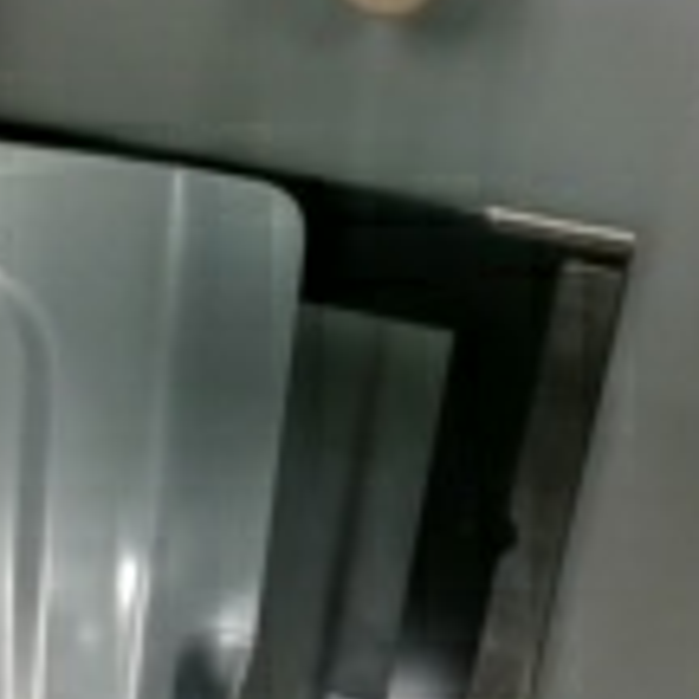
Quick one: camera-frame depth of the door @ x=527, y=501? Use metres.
0.191 m
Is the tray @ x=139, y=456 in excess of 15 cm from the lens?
yes
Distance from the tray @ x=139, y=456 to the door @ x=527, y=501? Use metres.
0.077 m
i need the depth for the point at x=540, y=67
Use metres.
0.224 m
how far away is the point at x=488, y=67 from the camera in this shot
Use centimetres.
22.5 cm
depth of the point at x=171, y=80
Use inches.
9.2 in
